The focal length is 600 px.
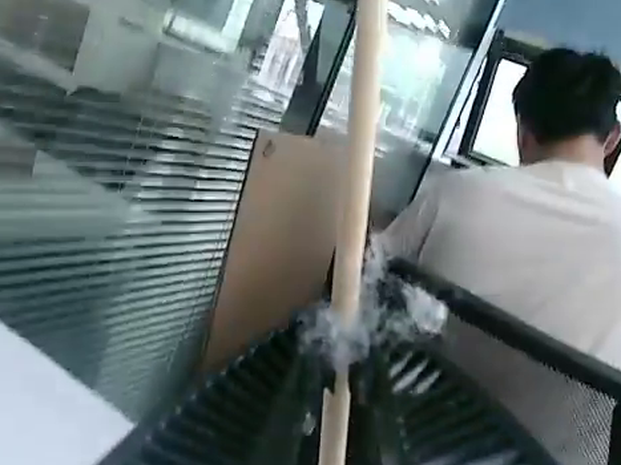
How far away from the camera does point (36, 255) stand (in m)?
1.013

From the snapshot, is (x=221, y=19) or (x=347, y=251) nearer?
(x=347, y=251)

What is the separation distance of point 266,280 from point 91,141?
56.9 cm

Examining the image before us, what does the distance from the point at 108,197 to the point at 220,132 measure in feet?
0.873

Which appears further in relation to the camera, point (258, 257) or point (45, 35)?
point (258, 257)

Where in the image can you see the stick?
[359, 104]

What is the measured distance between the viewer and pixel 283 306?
5.118 feet

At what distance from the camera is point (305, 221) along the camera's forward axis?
1.481 metres

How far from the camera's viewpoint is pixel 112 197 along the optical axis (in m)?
1.091

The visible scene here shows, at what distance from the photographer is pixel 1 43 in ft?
2.781

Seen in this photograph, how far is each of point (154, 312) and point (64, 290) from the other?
0.230 metres

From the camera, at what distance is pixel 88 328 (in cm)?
115.2

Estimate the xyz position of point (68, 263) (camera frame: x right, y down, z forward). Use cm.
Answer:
(-40.9, 5.3, 106.7)

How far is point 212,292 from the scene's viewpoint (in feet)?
4.577

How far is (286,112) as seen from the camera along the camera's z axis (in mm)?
1373

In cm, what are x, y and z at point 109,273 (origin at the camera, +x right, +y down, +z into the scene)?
(-36.6, 7.4, 114.6)

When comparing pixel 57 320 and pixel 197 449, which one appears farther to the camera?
pixel 57 320

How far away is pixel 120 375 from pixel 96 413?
66.4cm
